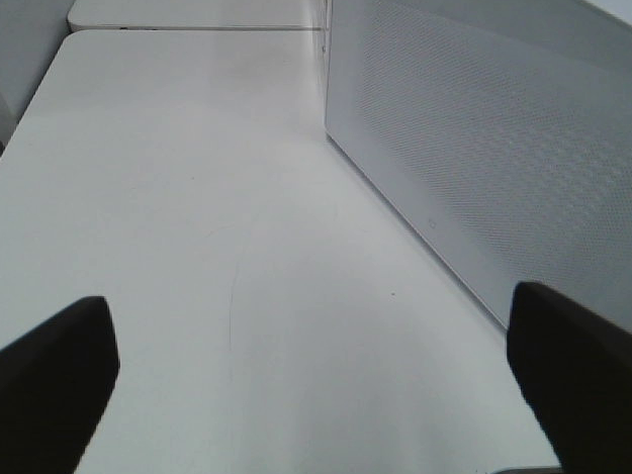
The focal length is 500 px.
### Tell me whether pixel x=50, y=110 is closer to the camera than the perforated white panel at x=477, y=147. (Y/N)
N

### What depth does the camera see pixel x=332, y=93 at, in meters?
0.493

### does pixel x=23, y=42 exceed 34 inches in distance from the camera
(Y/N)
N

